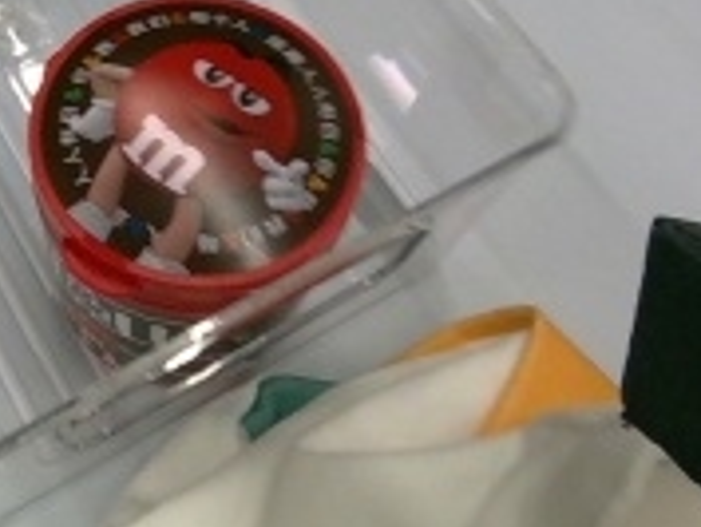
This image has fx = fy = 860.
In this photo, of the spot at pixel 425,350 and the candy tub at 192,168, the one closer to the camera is the candy tub at 192,168.
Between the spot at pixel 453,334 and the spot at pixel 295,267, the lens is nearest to the spot at pixel 295,267.
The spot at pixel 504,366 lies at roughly 198 millimeters from the camera.
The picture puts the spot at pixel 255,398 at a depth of 209 millimeters.
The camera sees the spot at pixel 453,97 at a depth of 272 millimeters.
